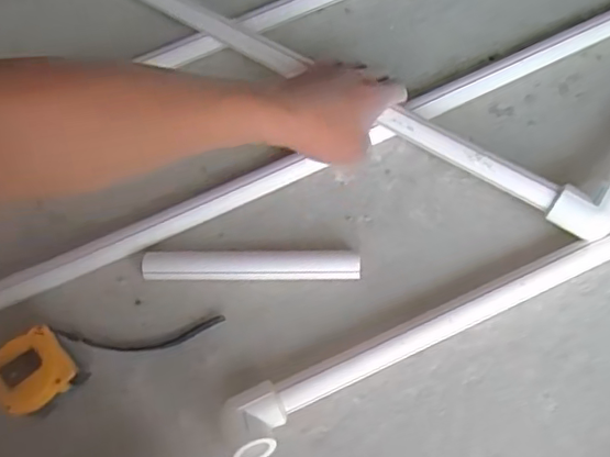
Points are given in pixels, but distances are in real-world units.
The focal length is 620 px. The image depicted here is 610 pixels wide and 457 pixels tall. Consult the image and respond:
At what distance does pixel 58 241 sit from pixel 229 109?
27.9cm

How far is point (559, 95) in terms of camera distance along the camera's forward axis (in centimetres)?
63.2

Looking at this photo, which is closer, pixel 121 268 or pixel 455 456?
pixel 455 456

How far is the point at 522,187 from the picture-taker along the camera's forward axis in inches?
21.33

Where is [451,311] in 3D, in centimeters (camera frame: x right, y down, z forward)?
(12.2, 6.9, 52.2)

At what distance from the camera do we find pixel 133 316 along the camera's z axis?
1.856 ft

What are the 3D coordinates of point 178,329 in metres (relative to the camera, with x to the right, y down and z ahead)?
(-0.113, 0.090, 0.556)

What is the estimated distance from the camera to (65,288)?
1.915ft

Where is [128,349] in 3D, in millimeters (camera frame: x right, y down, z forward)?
(-157, 107, 551)

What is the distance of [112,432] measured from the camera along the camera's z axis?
53.1cm

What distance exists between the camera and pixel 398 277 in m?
0.561

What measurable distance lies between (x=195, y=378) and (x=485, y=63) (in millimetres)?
431

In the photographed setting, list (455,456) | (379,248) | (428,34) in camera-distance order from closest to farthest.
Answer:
(455,456), (379,248), (428,34)

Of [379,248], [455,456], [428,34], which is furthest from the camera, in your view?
[428,34]

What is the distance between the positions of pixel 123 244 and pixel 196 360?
0.421 feet

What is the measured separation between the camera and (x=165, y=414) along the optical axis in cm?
53.2

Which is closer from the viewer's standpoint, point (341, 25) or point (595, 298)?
point (595, 298)

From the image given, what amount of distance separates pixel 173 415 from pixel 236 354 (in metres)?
0.073

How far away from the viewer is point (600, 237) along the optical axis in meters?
0.531

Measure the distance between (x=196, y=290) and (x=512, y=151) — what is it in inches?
13.07

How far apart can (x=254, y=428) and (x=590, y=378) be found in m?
0.279

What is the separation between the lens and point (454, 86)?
0.621m

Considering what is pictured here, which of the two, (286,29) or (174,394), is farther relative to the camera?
(286,29)
